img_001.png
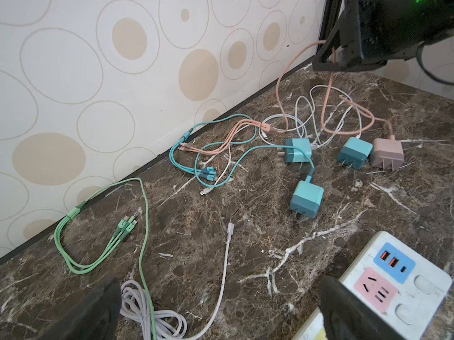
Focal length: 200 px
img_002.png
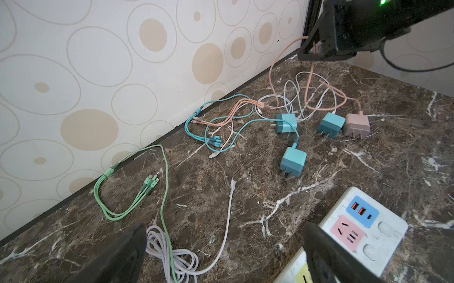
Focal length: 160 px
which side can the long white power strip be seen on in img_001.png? Right
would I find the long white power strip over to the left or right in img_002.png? Right
